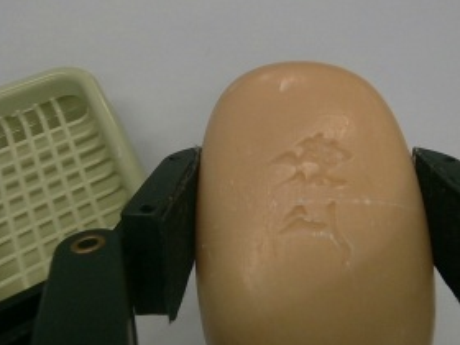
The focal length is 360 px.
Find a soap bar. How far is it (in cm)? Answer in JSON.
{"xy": [316, 270], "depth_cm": 7.1}
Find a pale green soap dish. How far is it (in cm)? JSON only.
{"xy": [33, 173], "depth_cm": 17.6}
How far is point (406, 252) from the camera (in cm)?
7.7
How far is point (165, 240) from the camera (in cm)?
7.0
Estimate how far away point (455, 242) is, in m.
0.078
